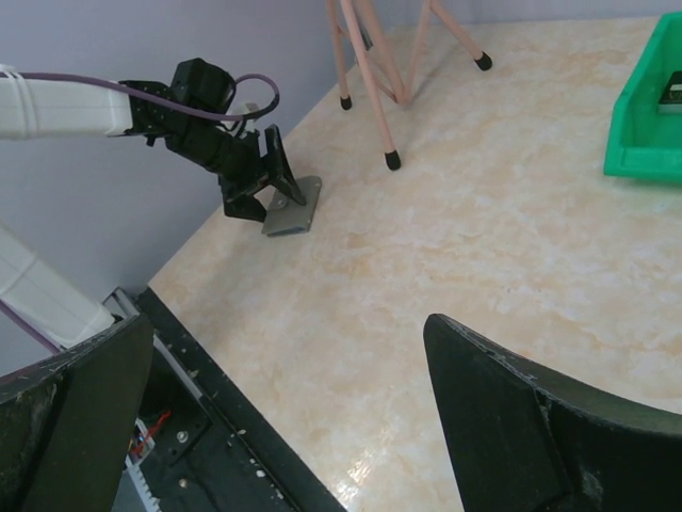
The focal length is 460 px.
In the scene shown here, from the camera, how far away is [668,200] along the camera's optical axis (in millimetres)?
469

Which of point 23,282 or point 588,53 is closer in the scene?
point 23,282

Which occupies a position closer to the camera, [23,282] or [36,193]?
[23,282]

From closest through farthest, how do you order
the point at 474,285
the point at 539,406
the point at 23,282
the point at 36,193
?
the point at 539,406 → the point at 23,282 → the point at 474,285 → the point at 36,193

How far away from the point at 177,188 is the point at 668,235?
71.5cm

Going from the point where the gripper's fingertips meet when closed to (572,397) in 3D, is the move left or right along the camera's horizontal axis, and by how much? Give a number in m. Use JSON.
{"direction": "right", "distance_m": 0.059}

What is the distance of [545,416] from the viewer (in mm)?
81

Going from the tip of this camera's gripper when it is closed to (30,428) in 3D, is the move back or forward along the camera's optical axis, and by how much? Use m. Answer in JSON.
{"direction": "back", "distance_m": 0.073}

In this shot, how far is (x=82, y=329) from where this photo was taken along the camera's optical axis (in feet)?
1.54

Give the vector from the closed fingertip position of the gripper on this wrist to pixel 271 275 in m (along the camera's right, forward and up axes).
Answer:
(-0.083, 0.504, -0.007)

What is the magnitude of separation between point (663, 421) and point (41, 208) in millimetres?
810

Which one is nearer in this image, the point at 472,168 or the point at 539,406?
the point at 539,406

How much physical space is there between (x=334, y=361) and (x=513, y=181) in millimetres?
298

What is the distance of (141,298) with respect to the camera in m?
0.78

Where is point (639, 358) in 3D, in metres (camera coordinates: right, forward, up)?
(0.243, 0.395, -0.084)

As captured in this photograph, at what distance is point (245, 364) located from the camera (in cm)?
57.4

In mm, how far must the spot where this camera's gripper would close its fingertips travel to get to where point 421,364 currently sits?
351

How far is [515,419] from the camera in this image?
0.09 metres

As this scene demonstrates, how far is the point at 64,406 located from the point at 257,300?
554mm

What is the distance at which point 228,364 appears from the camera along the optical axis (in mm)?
586

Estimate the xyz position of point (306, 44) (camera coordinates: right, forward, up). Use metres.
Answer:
(-0.069, 0.898, 0.413)

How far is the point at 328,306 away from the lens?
573 millimetres

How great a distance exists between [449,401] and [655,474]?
0.237ft

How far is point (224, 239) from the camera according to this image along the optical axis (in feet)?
2.50

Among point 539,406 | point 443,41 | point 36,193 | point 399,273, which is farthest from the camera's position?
point 443,41

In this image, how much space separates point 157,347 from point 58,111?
14.40 inches

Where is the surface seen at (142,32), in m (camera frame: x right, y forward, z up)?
(-0.313, 0.698, 0.352)
